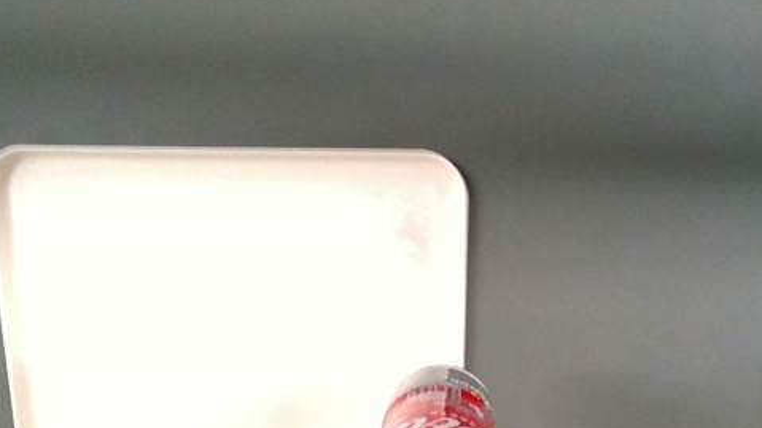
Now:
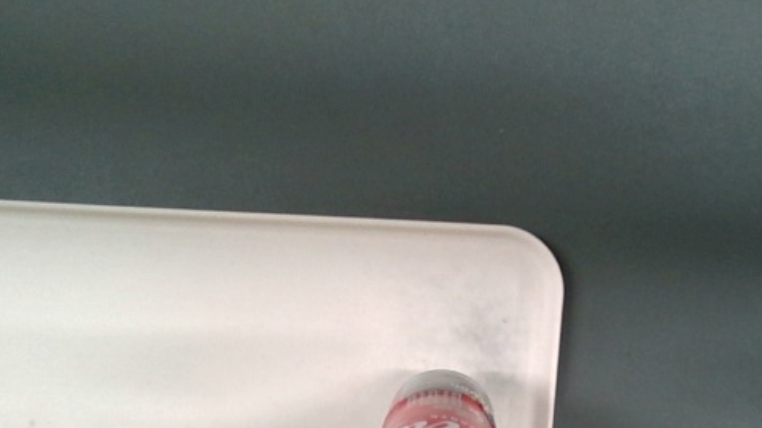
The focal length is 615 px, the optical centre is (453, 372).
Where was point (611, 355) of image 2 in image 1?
[506, 244]
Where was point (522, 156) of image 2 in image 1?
[436, 102]
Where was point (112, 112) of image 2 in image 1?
[141, 77]
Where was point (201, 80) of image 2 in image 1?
[205, 52]
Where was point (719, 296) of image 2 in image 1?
[580, 199]
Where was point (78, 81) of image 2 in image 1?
[116, 56]
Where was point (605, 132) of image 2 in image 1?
[493, 83]
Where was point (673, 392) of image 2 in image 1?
[551, 270]
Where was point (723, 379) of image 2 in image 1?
[586, 259]
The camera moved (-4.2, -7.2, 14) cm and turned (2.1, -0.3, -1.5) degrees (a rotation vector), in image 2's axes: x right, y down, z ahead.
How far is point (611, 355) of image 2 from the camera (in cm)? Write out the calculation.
In image 1: (506, 244)
Lens distortion: small
Without the rotation = (506, 244) rotated by (-2.1, 0.3, 1.5) degrees = (512, 269)
Shift in x = 512 - 611 = -99 px
Pixels from centre = 512 - 453 = 59 px
Depth = (focal length * move right - pixels from centre * move ahead) / shift = (615 * (-4.2) - 59 * 14) / (-99) = (-2583 - 826) / (-99) = -3409 / (-99) = 34.4 cm
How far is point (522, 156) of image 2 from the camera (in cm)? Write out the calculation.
In image 1: (436, 102)
Lens distortion: small
Without the rotation = (436, 102) rotated by (-2.1, 0.3, 1.5) degrees = (446, 128)
Shift in x = 446 - 522 = -76 px
Pixels from centre = 446 - 453 = -7 px
Depth = (focal length * move right - pixels from centre * move ahead) / shift = (615 * (-4.2) - (-7) * 14) / (-76) = (-2583 - (-98)) / (-76) = -2485 / (-76) = 32.7 cm
